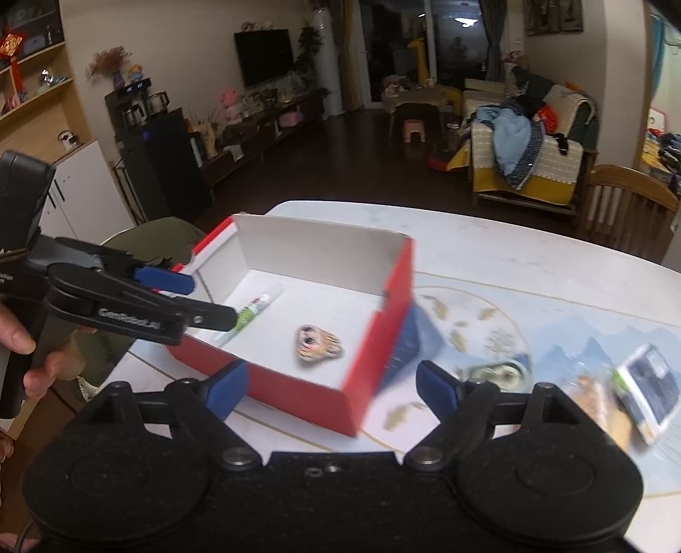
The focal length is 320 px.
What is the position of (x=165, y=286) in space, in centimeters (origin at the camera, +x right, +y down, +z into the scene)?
(-15.4, -0.5, 26.1)

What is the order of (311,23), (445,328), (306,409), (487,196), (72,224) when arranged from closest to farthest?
(306,409) < (445,328) < (72,224) < (487,196) < (311,23)

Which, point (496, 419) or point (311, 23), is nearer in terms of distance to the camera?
point (496, 419)

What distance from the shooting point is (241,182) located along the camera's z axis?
2.743 metres

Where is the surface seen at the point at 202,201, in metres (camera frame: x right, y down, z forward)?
(-1.066, -0.727, 2.348)

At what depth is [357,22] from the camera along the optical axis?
338.7 centimetres

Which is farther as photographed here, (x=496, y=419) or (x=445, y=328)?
(x=445, y=328)

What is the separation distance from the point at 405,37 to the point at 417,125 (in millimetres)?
1935

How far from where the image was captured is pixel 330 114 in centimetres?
412.6

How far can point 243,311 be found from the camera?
1.455 feet

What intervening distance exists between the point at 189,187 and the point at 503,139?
2181mm

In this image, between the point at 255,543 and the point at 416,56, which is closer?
the point at 255,543

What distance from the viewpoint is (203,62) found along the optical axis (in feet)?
7.290

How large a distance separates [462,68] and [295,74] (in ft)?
7.849

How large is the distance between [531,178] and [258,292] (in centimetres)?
180.3

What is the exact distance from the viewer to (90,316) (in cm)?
13.3

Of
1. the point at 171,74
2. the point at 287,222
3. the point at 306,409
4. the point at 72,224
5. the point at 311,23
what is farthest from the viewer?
the point at 311,23

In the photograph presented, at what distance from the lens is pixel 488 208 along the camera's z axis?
1.869m

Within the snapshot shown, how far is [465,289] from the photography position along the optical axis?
1.446 ft

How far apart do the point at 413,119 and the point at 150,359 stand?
3.463m

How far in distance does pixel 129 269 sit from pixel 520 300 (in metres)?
0.483

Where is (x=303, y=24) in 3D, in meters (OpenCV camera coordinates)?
(-0.439, -3.764, 3.275)

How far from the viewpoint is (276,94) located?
323.9cm
